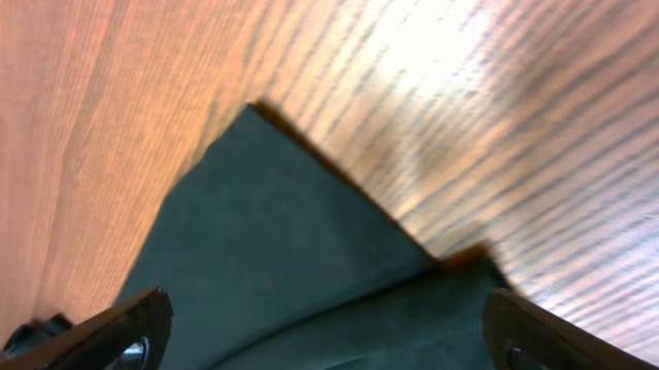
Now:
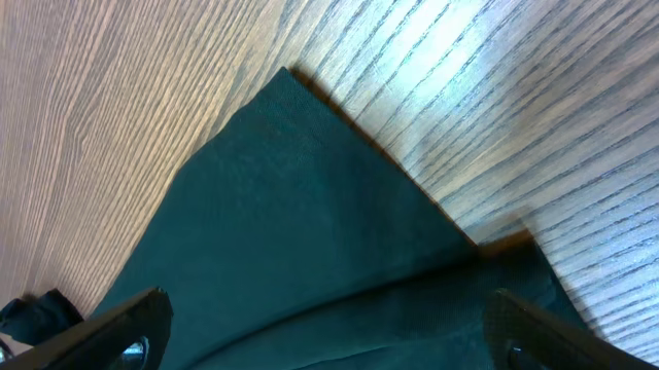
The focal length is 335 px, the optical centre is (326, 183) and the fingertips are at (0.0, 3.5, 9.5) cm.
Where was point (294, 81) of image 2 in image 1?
[259, 117]
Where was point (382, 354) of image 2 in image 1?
[358, 364]
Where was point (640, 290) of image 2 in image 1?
[586, 295]
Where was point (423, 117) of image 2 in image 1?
[378, 143]
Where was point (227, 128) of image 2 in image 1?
[202, 161]
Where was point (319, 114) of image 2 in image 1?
[284, 146]
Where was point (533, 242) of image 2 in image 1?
[485, 254]
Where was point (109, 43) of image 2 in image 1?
[96, 85]
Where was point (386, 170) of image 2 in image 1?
[349, 193]
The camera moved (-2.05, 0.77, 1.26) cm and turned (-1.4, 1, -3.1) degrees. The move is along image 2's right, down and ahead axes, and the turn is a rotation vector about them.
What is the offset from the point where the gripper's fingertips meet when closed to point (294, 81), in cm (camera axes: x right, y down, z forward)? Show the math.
Same point in image 1: (259, 117)
Lens distortion: small
With the camera's turn undone = (259, 117) rotated by (1.4, -1, 3.1) degrees = (256, 104)
Parallax in x = 256 - 294 = -38 px
Pixels from centre = 256 - 326 = -70 px
Depth = (focal length * move right - pixels from centre * move ahead) / parallax = (335 * (-2.05) - (-70) * 1.26) / (-38) = (-686.75 - (-88.2)) / (-38) = -598.55 / (-38) = 15.8 cm
Right of the camera = (x - centre x) * depth / focal length = (294 - 326) * 15.8 / 335 = -1.5 cm
Down from the camera = (y - centre y) * depth / focal length = (81 - 183) * 15.8 / 335 = -4.8 cm
From the fingertips = (right, down, depth) - fingertips = (-1.5, -4.8, 15.8) - (0.0, 3.5, 9.5) = (-1.5, -8.3, 6.3) cm
Would the fingertips close on that exact spot? no
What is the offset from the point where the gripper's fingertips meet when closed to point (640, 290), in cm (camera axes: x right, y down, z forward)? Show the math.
Same point in image 1: (586, 295)
Lens distortion: small
With the camera's turn undone = (586, 295) rotated by (1.4, -1, 3.1) degrees = (569, 298)
Parallax in x = 569 - 640 = -71 px
Pixels from centre = 569 - 326 = 243 px
Depth = (focal length * move right - pixels from centre * move ahead) / parallax = (335 * (-2.05) - 243 * 1.26) / (-71) = (-686.75 - 306.18) / (-71) = -992.93 / (-71) = 14.0 cm
Right of the camera: about 13.3 cm
Down from the camera: about 4.5 cm
From the fingertips = (right, down, depth) - fingertips = (13.3, 4.5, 14.0) - (0.0, 3.5, 9.5) = (13.3, 1.0, 4.5) cm
Would the fingertips close on that exact spot? no
